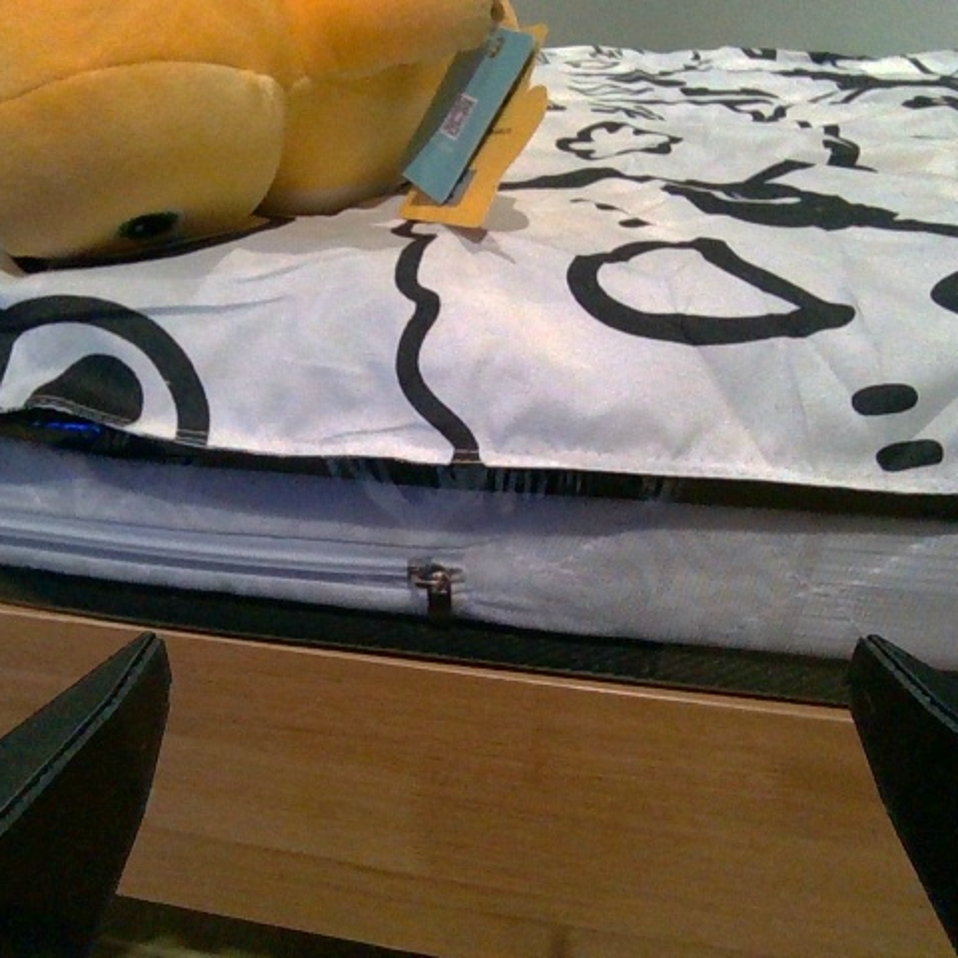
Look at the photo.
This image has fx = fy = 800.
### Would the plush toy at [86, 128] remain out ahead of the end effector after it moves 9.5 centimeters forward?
Yes.

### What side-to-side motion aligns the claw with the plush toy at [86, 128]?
Left by 0.104 meters.

